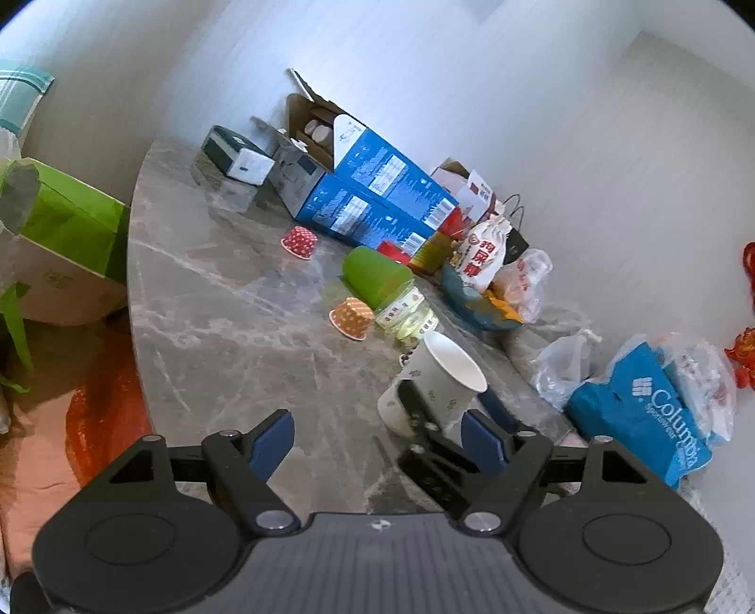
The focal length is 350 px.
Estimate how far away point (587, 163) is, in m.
1.032
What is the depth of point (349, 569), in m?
0.047
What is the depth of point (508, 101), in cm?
90.7
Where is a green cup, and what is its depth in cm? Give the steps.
Location: (373, 276)
Edge pixels: (355, 292), (389, 257)
Span in pixels = √((389 - 355)² + (292 - 257)²) = 49 px
Physical span ≈ 7.1 cm
Depth = focal length × physical span / span in pixels = 350 × 7.1 / 49 = 50.7 cm
